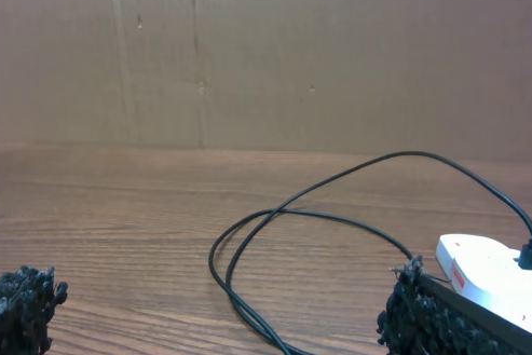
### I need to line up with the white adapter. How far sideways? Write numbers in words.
Right: eight inches

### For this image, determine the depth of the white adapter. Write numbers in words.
Ten inches

